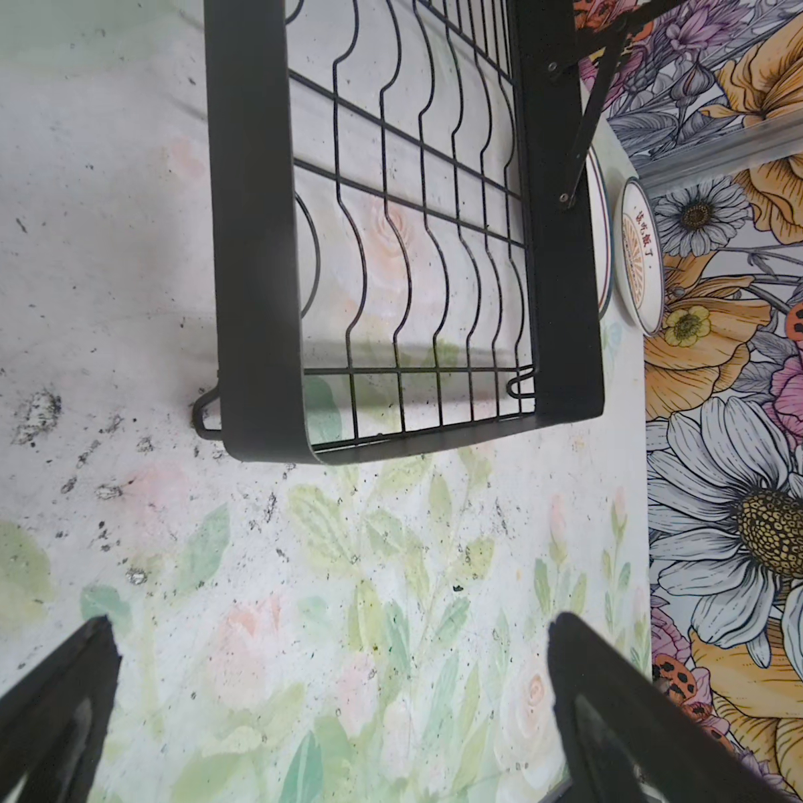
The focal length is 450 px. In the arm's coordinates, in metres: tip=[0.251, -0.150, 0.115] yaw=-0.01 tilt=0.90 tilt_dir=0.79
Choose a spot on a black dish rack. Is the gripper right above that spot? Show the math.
Black dish rack: at (402, 126)
Where the gripper would land: (145, 558)
Error right in the picture ≈ 0.122 m
Error up in the picture ≈ 0.209 m
Picture right, in the arm's axes = (cos(yaw), sin(yaw)) = (cos(-0.01), sin(-0.01)) = (1.000, -0.010)
Picture up, in the arm's axes = (-sin(yaw), cos(yaw)) = (0.010, 1.000)
Move = error right · picture right + error up · picture up = 0.122 · (1.000, -0.010) + 0.209 · (0.010, 1.000) = (0.124, 0.208) m
New position = tip + move = (0.251, -0.150) + (0.124, 0.208) = (0.375, 0.058) m
Distance to move = √(0.124² + 0.208²) = 0.242 m
Lined up (within 0.02 m)? 0.242 ≥ 0.02, so no
